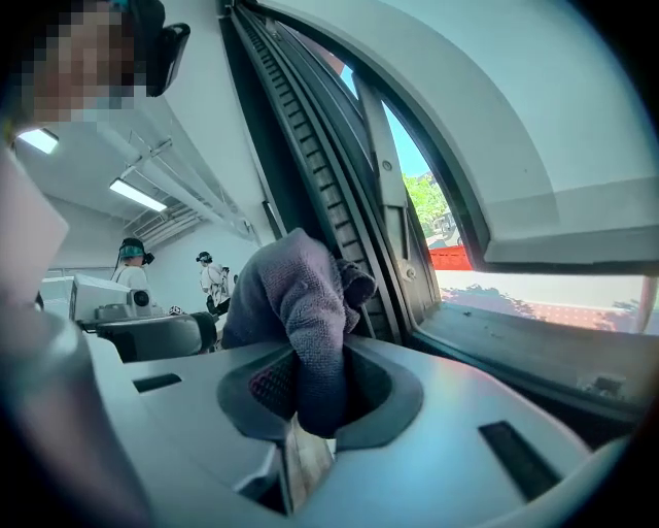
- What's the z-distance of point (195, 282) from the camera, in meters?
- From where the picture was taken, point (195, 282) is about 3.01 m away.
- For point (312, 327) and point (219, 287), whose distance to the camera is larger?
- Of point (312, 327) and point (219, 287), the more distant from the viewpoint is point (219, 287).
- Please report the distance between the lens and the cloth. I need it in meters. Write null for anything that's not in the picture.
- In this image, the depth of the cloth is roughly 0.09 m.
